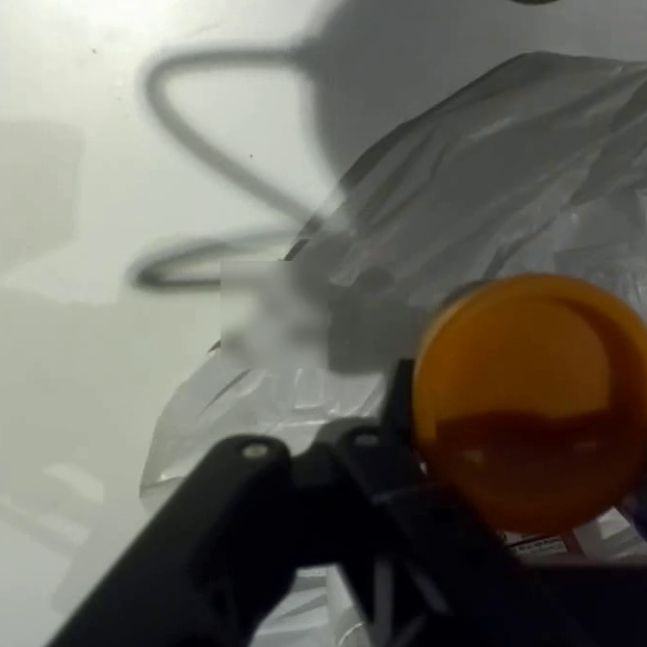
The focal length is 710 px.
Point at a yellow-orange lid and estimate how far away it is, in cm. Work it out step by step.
Pixel: (540, 407)
Edge pixels: (540, 274), (540, 535)
Size in pixels = 535 − 274 = 261 px
Real size ≈ 5.0 cm
Depth = focal length × real size ÷ size in pixels = 710 × 5.0 ÷ 261 = 13.6 cm
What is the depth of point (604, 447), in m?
0.139
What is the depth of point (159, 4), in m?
0.262
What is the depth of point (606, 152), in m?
0.247
